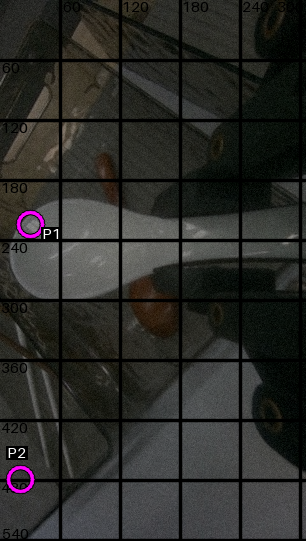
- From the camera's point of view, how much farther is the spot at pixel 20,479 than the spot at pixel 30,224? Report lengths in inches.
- 7 inches
